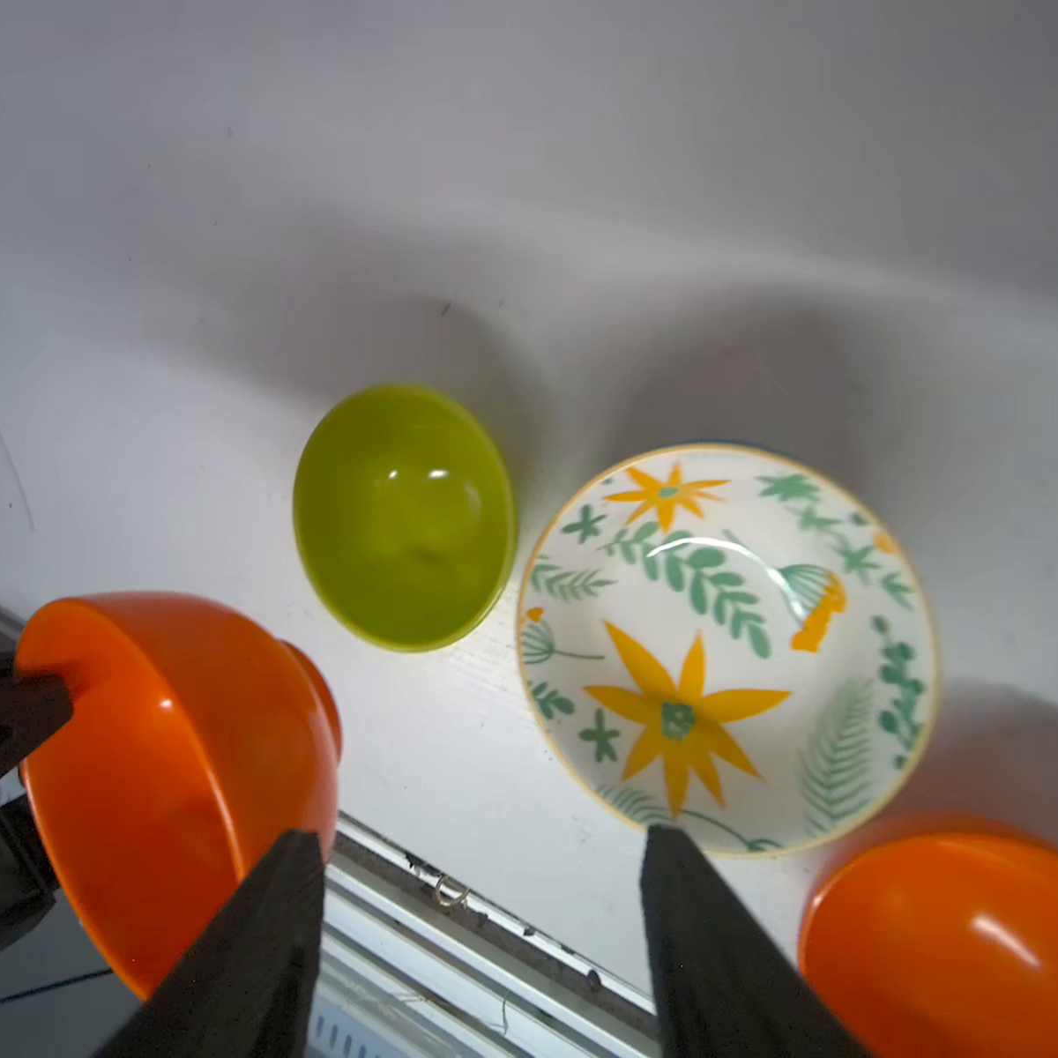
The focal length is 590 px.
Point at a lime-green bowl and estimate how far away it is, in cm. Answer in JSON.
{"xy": [404, 490], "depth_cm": 29.7}
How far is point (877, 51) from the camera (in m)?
0.223
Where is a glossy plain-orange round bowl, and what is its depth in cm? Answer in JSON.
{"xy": [974, 949], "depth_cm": 23.2}
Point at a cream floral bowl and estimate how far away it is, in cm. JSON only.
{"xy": [727, 637], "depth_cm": 22.4}
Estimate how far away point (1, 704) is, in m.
0.161
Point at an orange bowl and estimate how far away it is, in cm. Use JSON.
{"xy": [175, 659], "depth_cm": 14.1}
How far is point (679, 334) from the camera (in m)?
0.260
